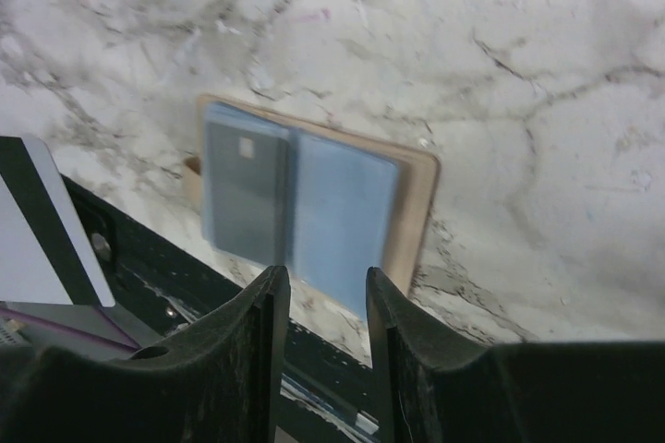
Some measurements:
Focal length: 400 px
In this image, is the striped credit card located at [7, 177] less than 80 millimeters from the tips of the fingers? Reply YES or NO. NO
